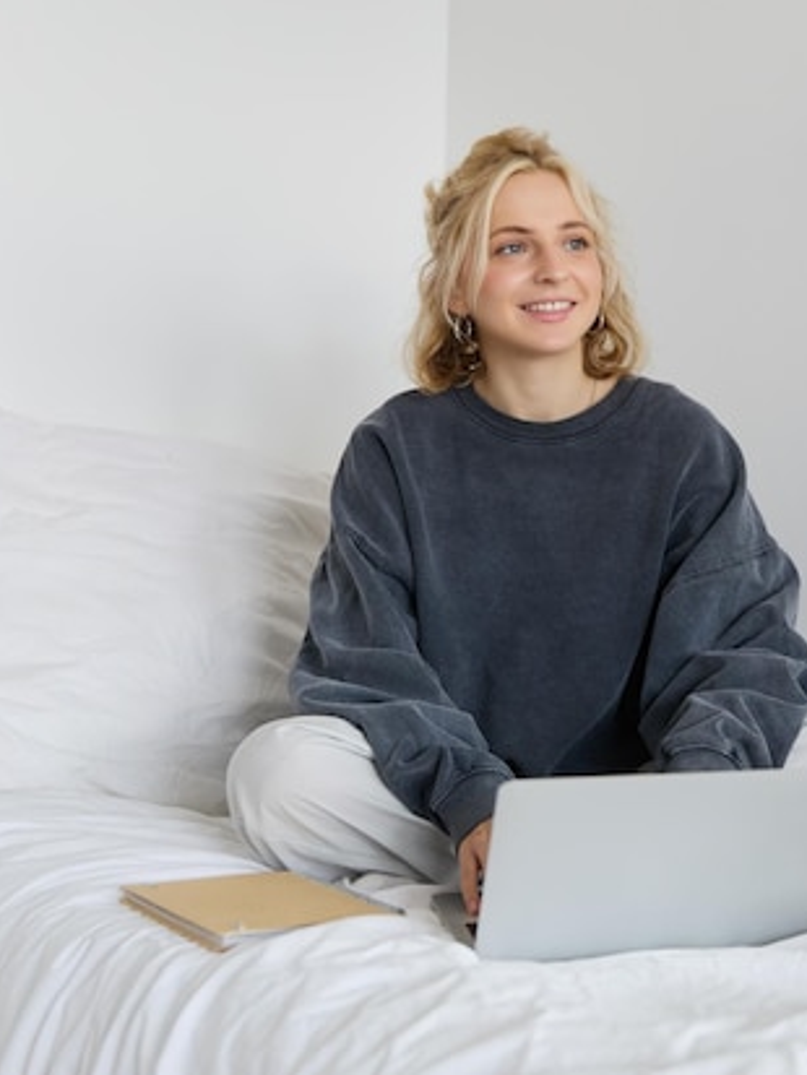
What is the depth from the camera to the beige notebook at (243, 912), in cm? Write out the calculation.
Edges: (122, 888), (396, 912)
Physical span across the view: about 18.3 cm
Span in pixels = sqrt((396 - 122)^2 + (912 - 888)^2) = 275 px
Focal length: about 1770 px
Distance = focal length * physical span / span in pixels = 1770 * 18.3 / 275 = 117.8 cm
